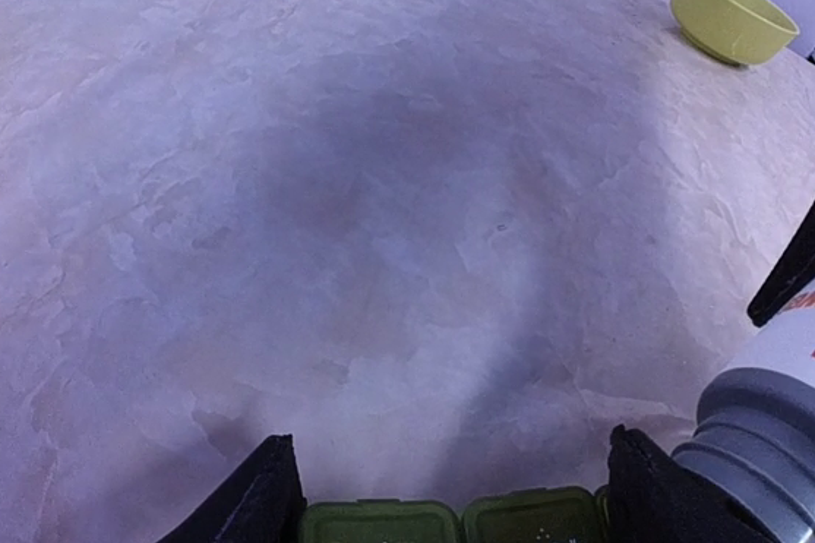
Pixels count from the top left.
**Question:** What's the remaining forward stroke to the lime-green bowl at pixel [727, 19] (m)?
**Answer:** 0.27 meters.

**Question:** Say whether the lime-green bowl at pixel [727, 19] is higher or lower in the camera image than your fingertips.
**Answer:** Higher.

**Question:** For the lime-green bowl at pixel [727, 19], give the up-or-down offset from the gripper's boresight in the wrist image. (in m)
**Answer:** 0.07 meters up.

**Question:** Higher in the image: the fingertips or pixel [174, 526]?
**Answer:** The fingertips.

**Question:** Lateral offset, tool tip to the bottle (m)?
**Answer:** 0.06 meters to the right.

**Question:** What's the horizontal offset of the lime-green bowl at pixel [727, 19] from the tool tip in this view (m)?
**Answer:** 0.20 meters to the right.

